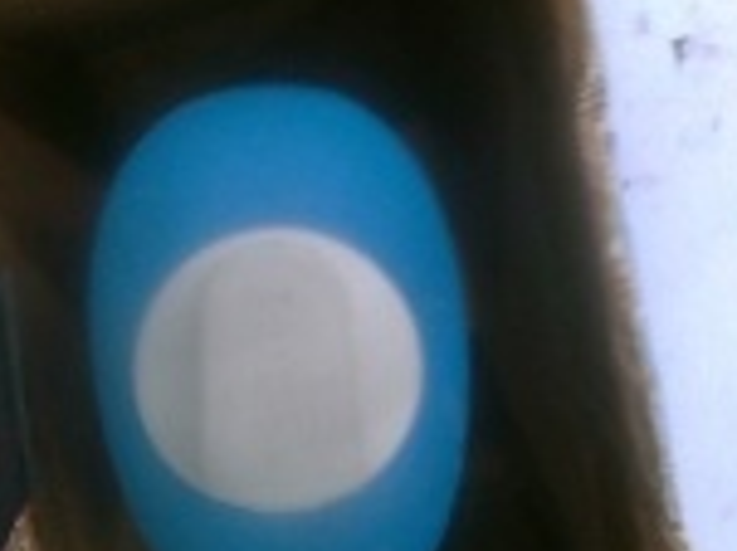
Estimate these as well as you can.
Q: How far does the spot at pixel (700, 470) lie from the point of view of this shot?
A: 33 centimeters
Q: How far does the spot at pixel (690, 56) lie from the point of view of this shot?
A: 32 centimeters
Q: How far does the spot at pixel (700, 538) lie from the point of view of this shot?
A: 33 centimeters
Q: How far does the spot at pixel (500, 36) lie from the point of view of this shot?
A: 19 centimeters
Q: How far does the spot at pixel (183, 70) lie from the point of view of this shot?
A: 30 centimeters
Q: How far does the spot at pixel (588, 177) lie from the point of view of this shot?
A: 15 centimeters
